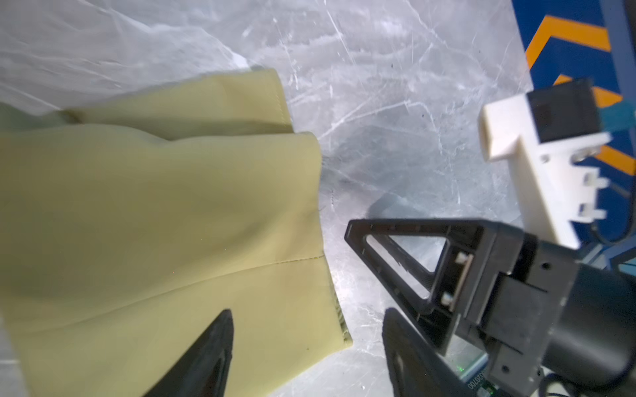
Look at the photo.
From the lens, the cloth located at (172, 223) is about one hundred fifty-five millimetres away.
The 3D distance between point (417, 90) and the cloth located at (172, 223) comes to two hundred sixty-five millimetres.
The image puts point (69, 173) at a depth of one hundred thirty-seven millimetres.
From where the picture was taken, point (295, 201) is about one hundred seventy-six millimetres away.
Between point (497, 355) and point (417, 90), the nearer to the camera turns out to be point (497, 355).
